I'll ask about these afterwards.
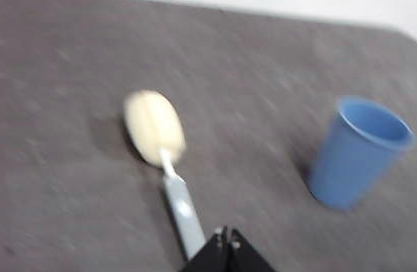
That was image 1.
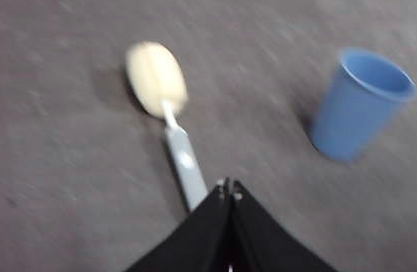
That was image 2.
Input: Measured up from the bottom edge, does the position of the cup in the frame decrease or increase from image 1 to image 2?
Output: increase
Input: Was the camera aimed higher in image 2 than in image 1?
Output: no
